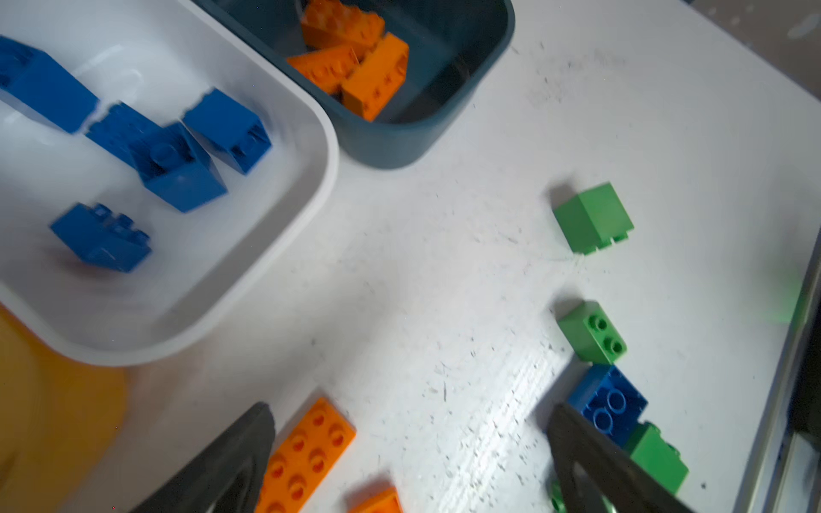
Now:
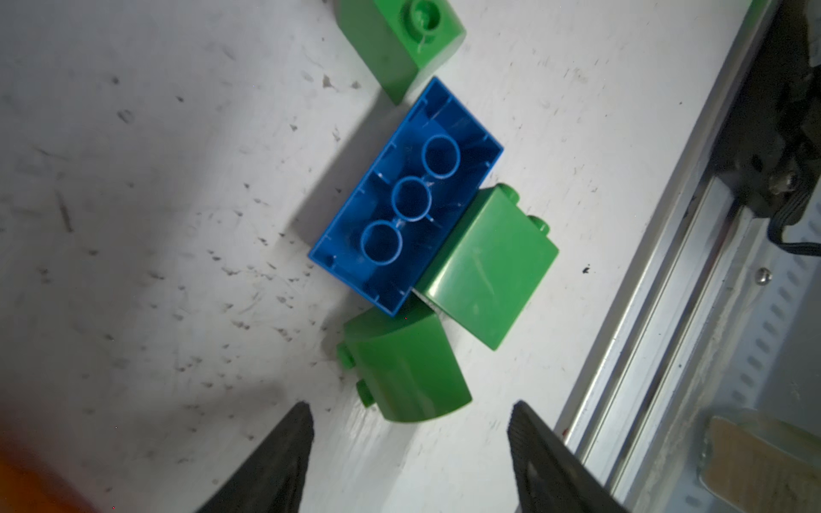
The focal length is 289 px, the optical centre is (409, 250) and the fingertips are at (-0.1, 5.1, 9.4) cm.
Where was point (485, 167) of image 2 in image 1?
[639, 410]
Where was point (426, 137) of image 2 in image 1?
[609, 390]
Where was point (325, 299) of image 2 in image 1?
[541, 463]
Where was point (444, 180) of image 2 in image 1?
[619, 414]
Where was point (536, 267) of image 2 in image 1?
[675, 479]
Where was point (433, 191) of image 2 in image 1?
[613, 419]
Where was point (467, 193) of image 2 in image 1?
[631, 423]
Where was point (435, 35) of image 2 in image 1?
[618, 353]
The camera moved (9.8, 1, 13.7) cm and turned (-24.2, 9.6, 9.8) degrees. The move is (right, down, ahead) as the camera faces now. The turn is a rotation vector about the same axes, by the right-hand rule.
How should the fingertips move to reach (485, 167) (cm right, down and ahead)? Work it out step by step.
In image 1: (639, 410)
Lens distortion: small
With the camera's turn undone = (639, 410) rotated by (24.2, -9.6, -9.8) degrees = (561, 238)
Parallax in x = 561 - 485 = 76 px
Pixels from centre = 561 - 409 = 152 px
Depth = (focal length * move right - pixels from centre * move ahead) / parallax = (289 * 9.8 - 152 * 13.7) / 76 = (2832.2 - 2082.4) / 76 = 749.8 / 76 = 9.9 cm
Right of the camera ≈ 2.6 cm
Down from the camera ≈ -2.6 cm
From the fingertips = (right, down, depth) - fingertips = (2.6, -2.6, 9.9) - (-0.1, 5.1, 9.4) = (2.7, -7.7, 0.5) cm
Would the fingertips close on that exact spot? no
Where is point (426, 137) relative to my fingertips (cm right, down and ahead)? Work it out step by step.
In image 1: (609, 390)
Lens distortion: small
With the camera's turn undone = (609, 390) rotated by (24.2, -9.6, -9.8) degrees = (540, 227)
Parallax in x = 540 - 426 = 114 px
Pixels from centre = 540 - 409 = 131 px
Depth = (focal length * move right - pixels from centre * move ahead) / parallax = (289 * 9.8 - 131 * 13.7) / 114 = (2832.2 - 1794.7) / 114 = 1037.5 / 114 = 9.1 cm
Right of the camera ≈ 0.6 cm
Down from the camera ≈ -3.3 cm
From the fingertips = (right, down, depth) - fingertips = (0.6, -3.3, 9.1) - (-0.1, 5.1, 9.4) = (0.7, -8.4, -0.3) cm
Would the fingertips close on that exact spot? no
